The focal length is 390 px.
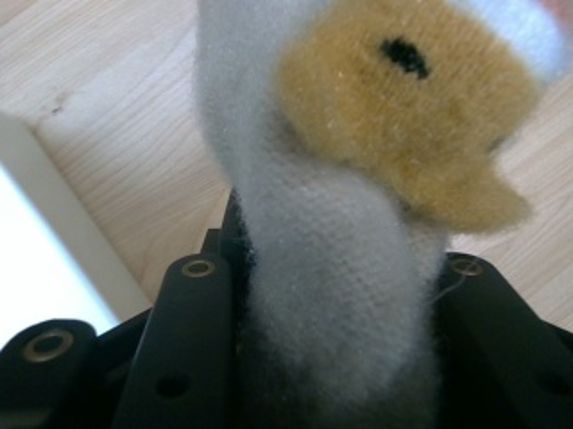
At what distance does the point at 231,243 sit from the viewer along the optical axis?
0.09m

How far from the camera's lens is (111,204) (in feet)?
0.74

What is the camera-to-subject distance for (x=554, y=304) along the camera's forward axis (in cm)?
26.1

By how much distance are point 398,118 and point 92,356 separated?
6.3cm

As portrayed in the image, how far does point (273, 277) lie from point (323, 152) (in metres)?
0.02

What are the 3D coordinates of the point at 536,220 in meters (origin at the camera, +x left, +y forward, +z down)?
(-0.166, 0.259, 0.004)

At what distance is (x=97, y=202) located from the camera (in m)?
0.23

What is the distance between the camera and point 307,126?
63mm

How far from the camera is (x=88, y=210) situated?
0.23 meters

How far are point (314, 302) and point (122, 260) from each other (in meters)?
0.19

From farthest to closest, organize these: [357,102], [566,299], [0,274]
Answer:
[566,299]
[0,274]
[357,102]

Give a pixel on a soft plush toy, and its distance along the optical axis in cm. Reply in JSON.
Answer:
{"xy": [369, 179], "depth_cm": 6.5}

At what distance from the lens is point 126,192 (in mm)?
227

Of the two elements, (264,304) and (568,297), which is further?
(568,297)

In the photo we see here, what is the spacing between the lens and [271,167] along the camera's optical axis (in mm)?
66

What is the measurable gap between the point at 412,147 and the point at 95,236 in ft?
0.65

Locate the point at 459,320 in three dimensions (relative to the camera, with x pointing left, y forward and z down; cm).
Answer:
(-2.9, 6.6, 1.8)

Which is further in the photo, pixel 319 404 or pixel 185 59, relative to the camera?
pixel 185 59
